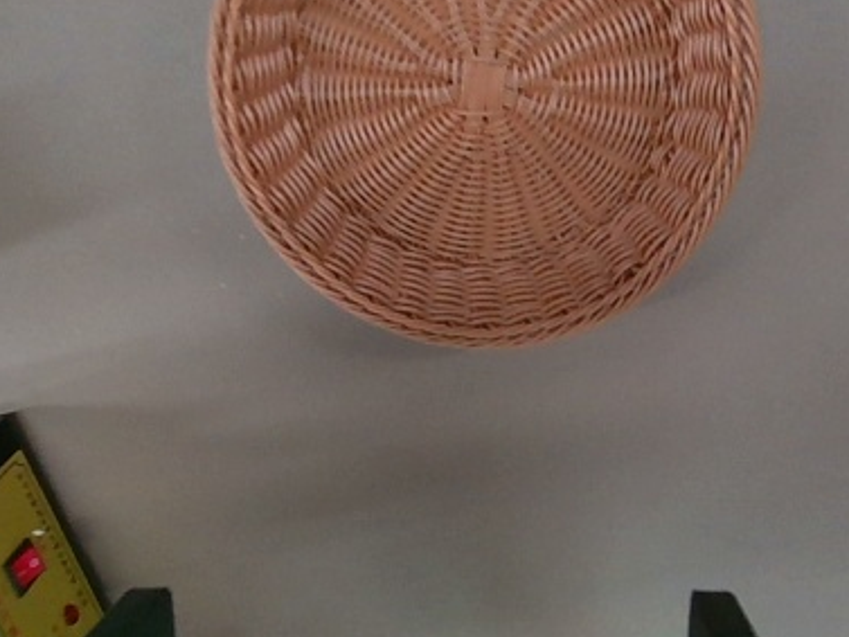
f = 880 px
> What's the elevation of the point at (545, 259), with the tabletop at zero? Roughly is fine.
Its height is 2cm.
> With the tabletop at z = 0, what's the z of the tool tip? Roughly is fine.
I'd estimate 40cm.
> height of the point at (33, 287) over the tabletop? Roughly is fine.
It's 0cm up.
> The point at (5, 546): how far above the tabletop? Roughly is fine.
It's 7cm up.
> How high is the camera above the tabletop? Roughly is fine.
It's 53cm up.
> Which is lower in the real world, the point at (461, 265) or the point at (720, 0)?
The point at (461, 265) is lower.
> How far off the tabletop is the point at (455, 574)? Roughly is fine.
It's 0cm up.
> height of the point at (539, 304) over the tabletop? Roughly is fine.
Its height is 4cm.
